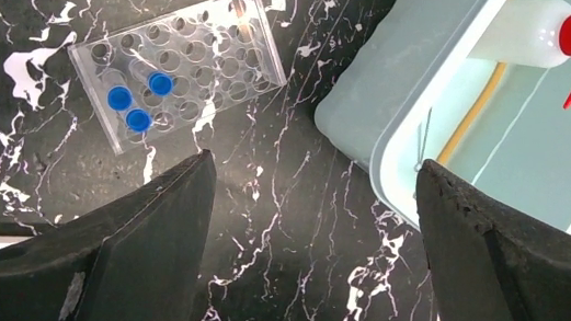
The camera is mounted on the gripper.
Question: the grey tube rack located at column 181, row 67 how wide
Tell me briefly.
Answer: Best guess: 0.078 m.

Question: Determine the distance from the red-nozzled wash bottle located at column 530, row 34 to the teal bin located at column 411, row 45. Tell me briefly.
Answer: The distance is about 0.115 m.

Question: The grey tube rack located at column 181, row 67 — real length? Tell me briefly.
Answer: 0.130 m or so.

